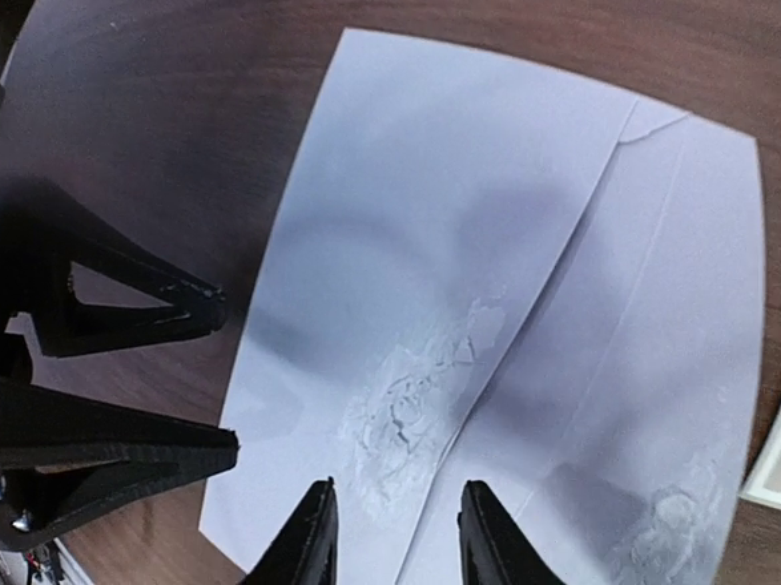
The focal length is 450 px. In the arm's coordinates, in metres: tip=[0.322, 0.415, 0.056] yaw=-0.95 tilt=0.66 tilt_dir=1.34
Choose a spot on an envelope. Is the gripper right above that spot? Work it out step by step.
Envelope: at (510, 222)
Going straight down, the gripper lands at: (449, 458)
Gap right in the picture ≈ 0.018 m
Gap up in the picture ≈ 0.067 m
Picture right, in the arm's axes = (cos(yaw), sin(yaw)) = (cos(-0.95), sin(-0.95)) = (0.582, -0.813)
Picture up, in the arm's axes = (-sin(yaw), cos(yaw)) = (0.813, 0.582)
Move = gap right × picture right + gap up × picture up = 0.018 × (0.582, -0.813) + 0.067 × (0.813, 0.582) = (0.065, 0.024) m
New position = tip + move = (0.322, 0.415) + (0.065, 0.024) = (0.387, 0.439) m
Length of the move = √(0.065² + 0.024²) = 0.069 m
Lined up (within 0.02 m)? 0.069 ≥ 0.02, so no
